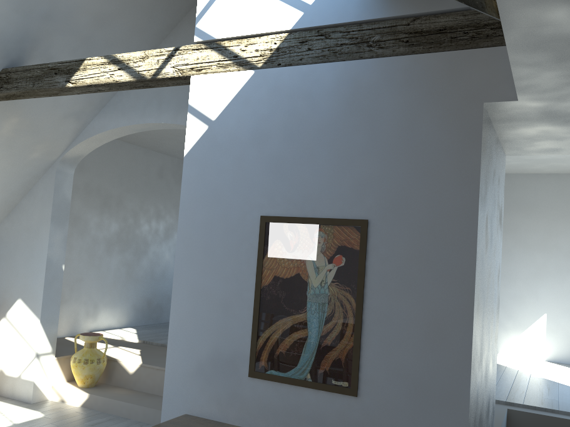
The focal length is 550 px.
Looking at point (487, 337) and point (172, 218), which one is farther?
point (172, 218)

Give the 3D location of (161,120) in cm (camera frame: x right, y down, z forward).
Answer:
(-128, -96, 575)

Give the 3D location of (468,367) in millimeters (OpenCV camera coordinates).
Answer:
(996, 839, 3007)

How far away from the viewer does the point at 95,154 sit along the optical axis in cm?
824

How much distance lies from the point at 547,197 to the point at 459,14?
253 inches

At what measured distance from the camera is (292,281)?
352cm

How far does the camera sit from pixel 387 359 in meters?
3.20

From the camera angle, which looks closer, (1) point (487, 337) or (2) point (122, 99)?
(1) point (487, 337)

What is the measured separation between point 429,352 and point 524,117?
59.9 inches

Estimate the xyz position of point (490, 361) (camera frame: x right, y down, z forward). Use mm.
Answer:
(1440, 1041, 3886)

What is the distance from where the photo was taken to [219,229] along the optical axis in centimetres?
380

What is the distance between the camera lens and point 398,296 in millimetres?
3214

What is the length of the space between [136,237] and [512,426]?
6.16 meters

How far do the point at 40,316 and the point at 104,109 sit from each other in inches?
95.4

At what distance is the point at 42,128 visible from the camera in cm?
585

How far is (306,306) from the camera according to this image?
11.3 ft

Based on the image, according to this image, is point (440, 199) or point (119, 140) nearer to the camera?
point (440, 199)

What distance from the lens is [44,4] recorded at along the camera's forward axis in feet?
15.6

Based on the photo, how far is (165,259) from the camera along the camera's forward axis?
32.1 ft

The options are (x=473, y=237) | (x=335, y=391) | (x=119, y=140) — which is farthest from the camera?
(x=119, y=140)

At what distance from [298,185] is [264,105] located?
0.62m

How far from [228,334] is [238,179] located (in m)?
1.04

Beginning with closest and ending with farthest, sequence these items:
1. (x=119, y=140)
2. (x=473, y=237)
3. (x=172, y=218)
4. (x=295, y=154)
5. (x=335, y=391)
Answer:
(x=473, y=237), (x=335, y=391), (x=295, y=154), (x=119, y=140), (x=172, y=218)
